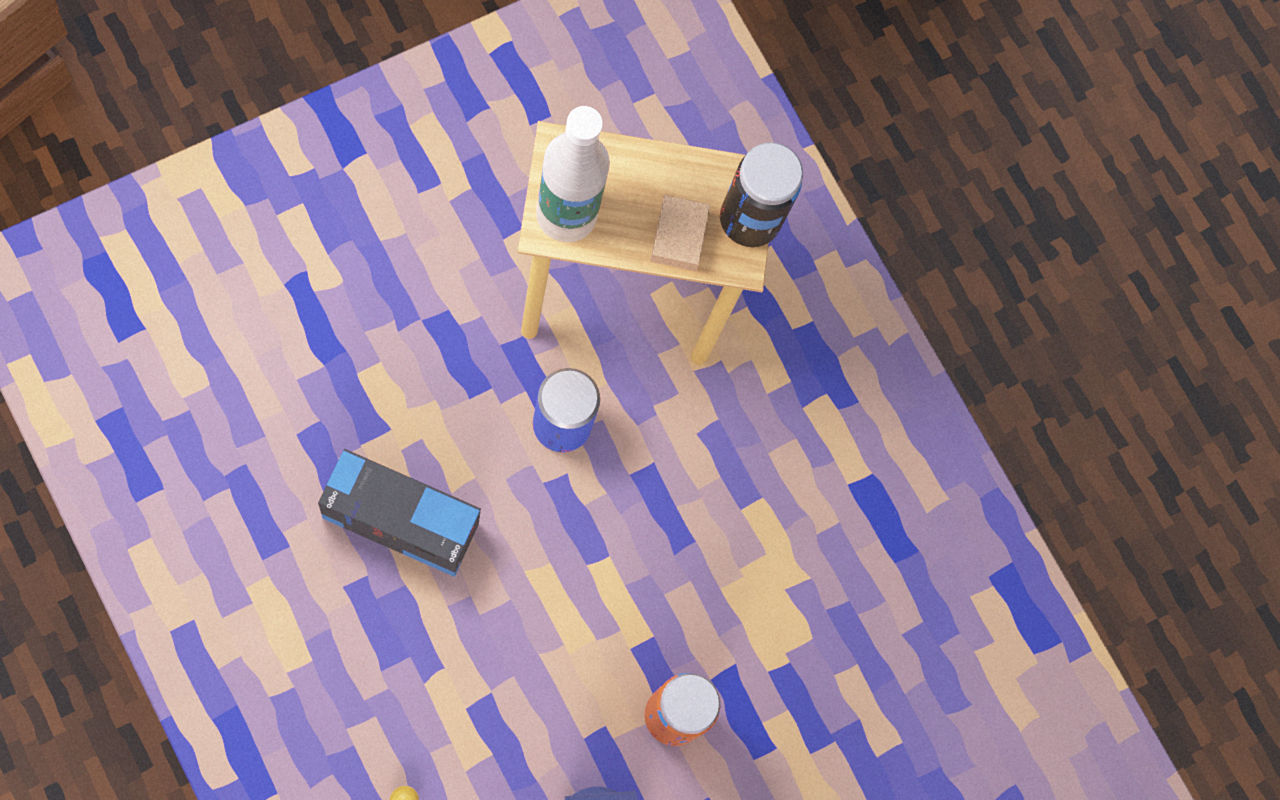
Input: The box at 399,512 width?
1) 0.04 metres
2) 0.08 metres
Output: 2) 0.08 metres
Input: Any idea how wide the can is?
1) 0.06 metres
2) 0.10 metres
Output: 1) 0.06 metres
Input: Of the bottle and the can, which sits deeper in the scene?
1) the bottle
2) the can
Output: 2) the can
